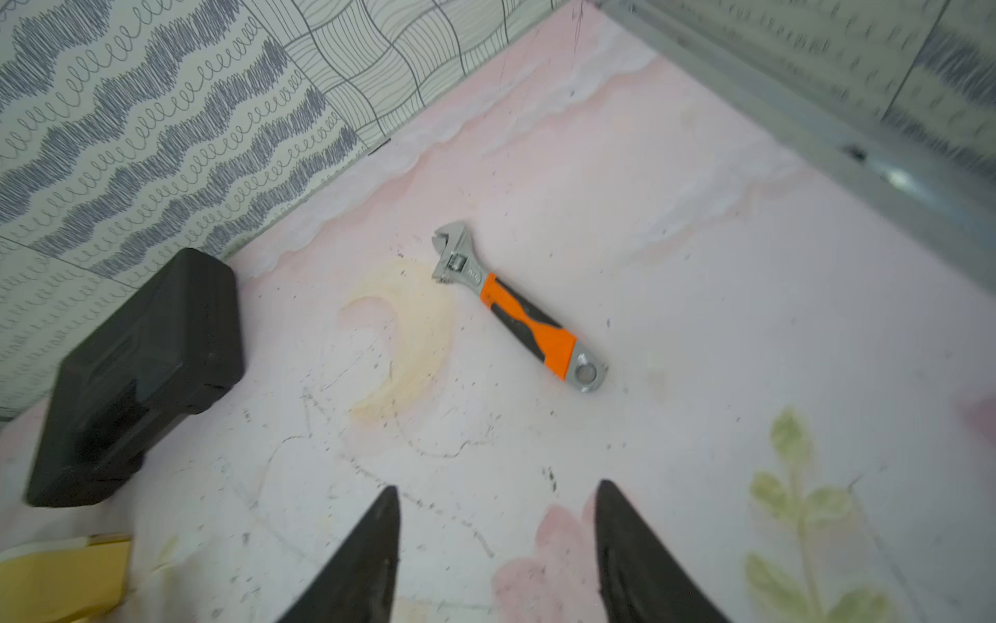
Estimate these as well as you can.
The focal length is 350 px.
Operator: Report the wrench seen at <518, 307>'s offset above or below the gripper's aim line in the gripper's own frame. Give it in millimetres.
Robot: down 32
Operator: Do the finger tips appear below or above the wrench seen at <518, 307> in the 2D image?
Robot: below
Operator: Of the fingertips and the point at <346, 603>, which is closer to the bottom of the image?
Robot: the point at <346, 603>
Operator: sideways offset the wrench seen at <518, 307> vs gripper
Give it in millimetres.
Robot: right 17
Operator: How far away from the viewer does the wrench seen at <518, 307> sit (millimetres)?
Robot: 265
